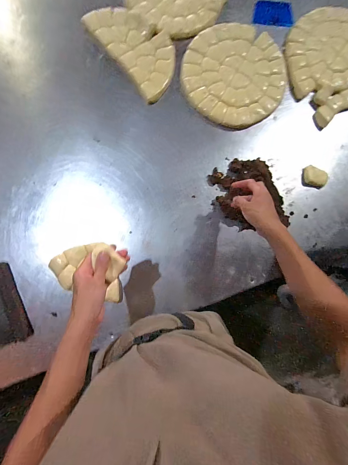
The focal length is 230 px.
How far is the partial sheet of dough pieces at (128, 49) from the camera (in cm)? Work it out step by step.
Opposite edges: (90, 11), (161, 97)
Physical size ≈ 32.3 cm
Size in pixels = √((161 - 90)² + (97 - 11)²) = 112 px
Depth = focal length · physical size / size in pixels = 230 · 32.3 / 112 = 66.3 cm
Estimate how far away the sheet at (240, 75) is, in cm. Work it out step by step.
Opposite edges: (179, 78), (287, 79)
Physical size ≈ 32.0 cm
Size in pixels = √((287 - 179)² + (79 - 78)²) = 108 px
Depth = focal length · physical size / size in pixels = 230 · 32.0 / 108 = 68.1 cm
